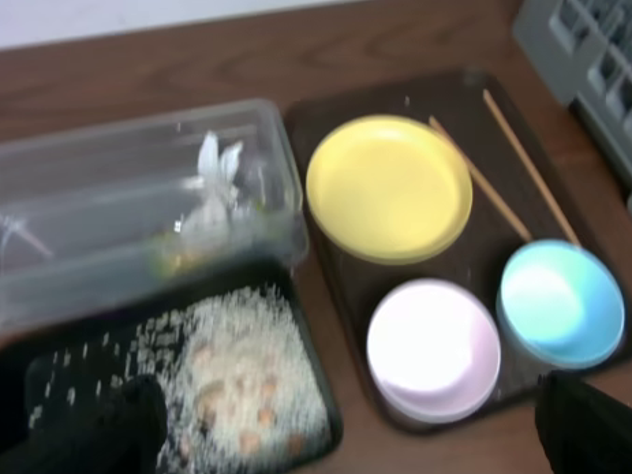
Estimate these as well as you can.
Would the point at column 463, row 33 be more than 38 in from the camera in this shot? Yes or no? no
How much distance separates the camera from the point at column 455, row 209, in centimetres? 48.8 cm
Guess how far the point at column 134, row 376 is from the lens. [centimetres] 42.0 cm
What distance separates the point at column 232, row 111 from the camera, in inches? 16.9 in
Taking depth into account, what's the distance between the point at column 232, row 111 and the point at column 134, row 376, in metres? 0.264 m
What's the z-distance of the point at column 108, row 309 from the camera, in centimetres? 43.8 cm
